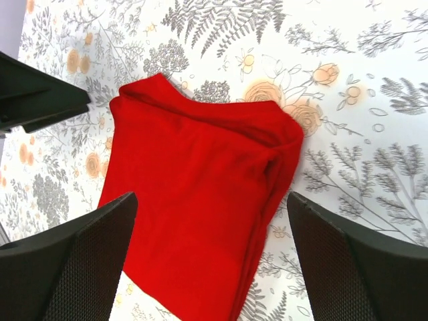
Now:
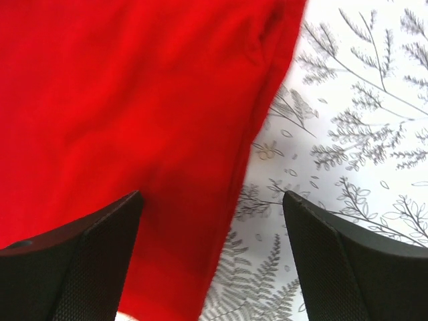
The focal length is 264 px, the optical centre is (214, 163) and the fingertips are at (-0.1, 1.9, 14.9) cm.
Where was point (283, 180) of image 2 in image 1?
[290, 254]
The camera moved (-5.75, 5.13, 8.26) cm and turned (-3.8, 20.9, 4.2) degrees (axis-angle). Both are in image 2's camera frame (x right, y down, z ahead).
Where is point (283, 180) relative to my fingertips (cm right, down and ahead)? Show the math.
Same point in image 1: (290, 254)
Lens distortion: small
Corrected for the turn = (290, 254) rotated by (3.8, -20.9, -4.2) degrees = (197, 230)
Disparity in x = 197 − 283 = -86 px
Pixels from centre = 197 − 214 = -17 px
Depth = (focal length × move right − pixels from centre × move ahead) ÷ disparity = (264 × (-5.75) − (-17) × 8.26) ÷ (-86) = (-1518 − (-140.42)) ÷ (-86) = -1377.58 ÷ (-86) = 16.0 cm
Right of the camera = (x − centre x) × depth ÷ focal length = (283 − 214) × 16.0 ÷ 264 = 4.2 cm
Down from the camera = (y − centre y) × depth ÷ focal length = (180 − 163) × 16.0 ÷ 264 = 1.0 cm
From the fingertips = (right, down, depth) − fingertips = (4.2, 1.0, 16.0) − (-0.1, 1.9, 14.9) = (4.3, -0.9, 1.1) cm
If I closed now, would that point be between the fingertips? maybe
